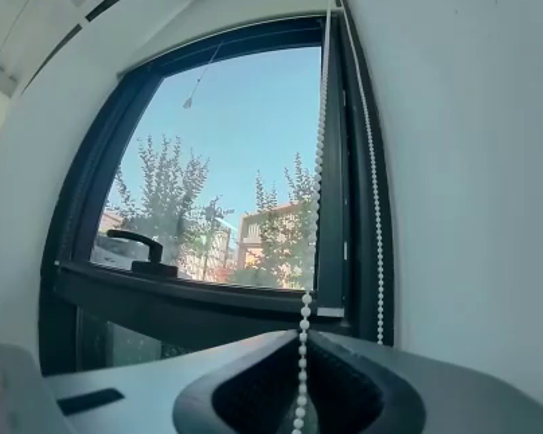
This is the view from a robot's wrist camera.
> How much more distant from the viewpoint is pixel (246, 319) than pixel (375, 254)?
66mm.
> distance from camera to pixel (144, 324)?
294mm.
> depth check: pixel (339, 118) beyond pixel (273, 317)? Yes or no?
Yes.
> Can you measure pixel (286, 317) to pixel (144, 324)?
247mm.
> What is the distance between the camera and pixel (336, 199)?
259mm.
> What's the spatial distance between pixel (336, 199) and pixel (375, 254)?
98mm.
